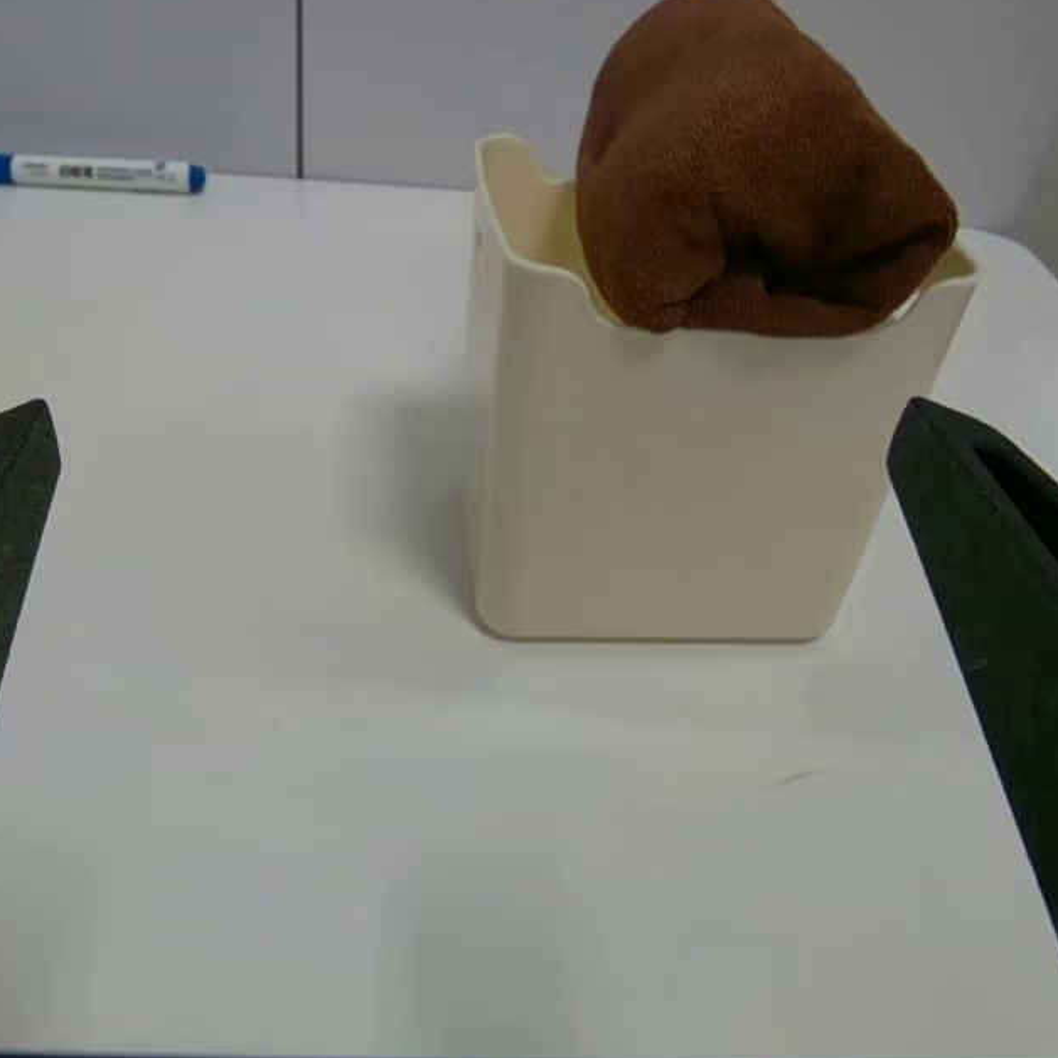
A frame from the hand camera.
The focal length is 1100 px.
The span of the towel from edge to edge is 71 mm.
